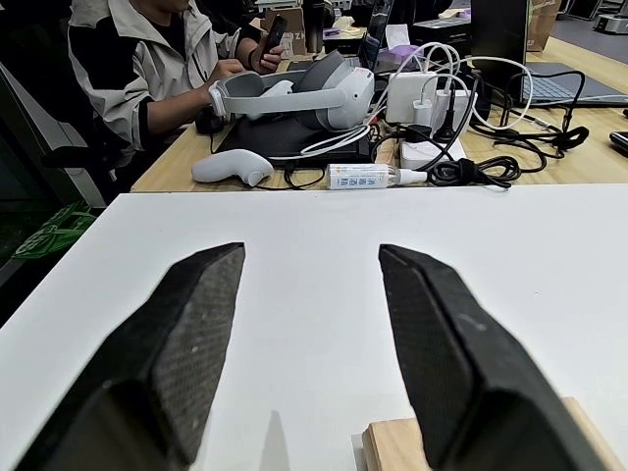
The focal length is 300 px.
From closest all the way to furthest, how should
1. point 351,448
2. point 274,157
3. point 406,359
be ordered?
point 406,359
point 351,448
point 274,157

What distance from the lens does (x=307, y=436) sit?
8.19 inches

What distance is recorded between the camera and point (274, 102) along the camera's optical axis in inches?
19.15

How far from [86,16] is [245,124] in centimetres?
52.7

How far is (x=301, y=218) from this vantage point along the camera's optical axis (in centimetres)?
39.0

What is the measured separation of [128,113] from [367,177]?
687mm

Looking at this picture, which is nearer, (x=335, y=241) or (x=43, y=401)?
(x=43, y=401)

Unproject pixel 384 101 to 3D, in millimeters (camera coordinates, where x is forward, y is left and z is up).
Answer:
(544, -131, 259)

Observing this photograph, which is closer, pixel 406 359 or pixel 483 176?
pixel 406 359

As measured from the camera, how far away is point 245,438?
210 mm

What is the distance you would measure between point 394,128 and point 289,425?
540mm

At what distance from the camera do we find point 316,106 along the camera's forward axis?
474 mm

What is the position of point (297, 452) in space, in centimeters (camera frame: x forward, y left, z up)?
(20.1, 1.0, -14.1)

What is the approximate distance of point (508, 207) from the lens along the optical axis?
1.237 ft

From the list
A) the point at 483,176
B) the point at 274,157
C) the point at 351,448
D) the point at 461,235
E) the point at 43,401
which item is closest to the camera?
the point at 351,448

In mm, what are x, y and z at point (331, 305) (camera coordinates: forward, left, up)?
(287, -18, -60)

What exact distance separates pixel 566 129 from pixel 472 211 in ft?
1.057

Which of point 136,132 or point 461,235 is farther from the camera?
point 136,132

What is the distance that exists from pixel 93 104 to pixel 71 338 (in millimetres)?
720

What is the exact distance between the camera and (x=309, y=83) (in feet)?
1.545

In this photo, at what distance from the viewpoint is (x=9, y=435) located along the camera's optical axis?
21.8 cm

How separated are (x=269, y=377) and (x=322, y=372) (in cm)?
4.3

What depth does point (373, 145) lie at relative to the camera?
507mm
